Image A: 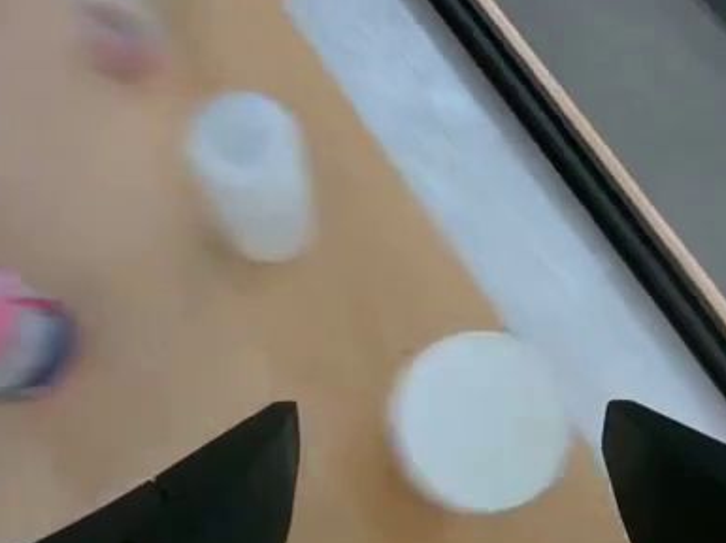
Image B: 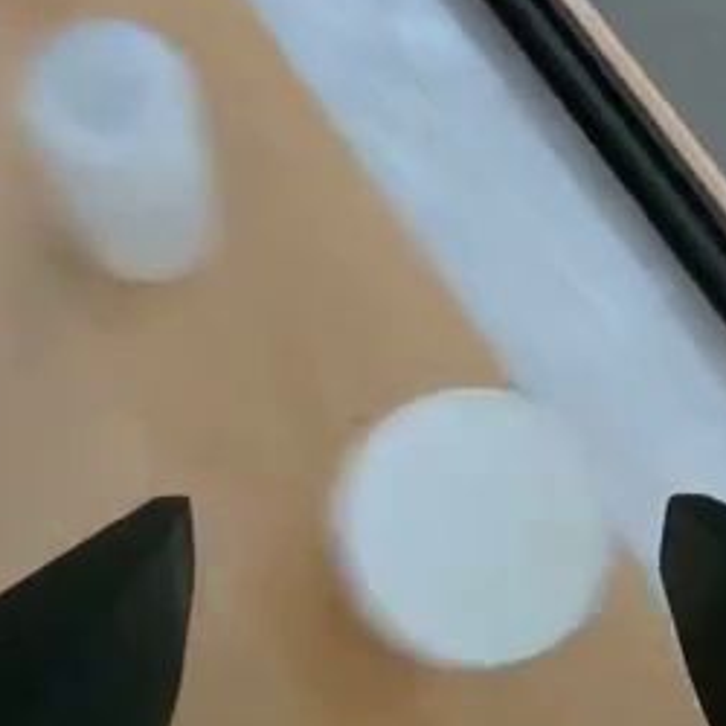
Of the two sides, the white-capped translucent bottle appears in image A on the left.
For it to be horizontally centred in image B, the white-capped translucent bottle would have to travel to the right.
